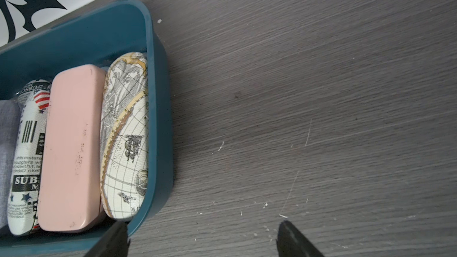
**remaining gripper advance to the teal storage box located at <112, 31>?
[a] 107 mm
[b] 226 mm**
[b]

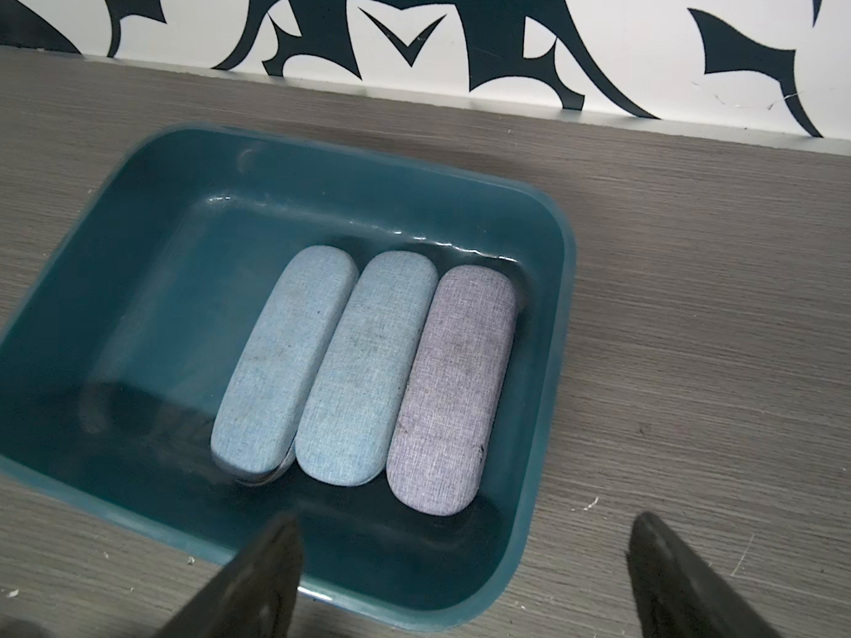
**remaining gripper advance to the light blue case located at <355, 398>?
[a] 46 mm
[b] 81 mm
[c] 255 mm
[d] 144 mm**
[d]

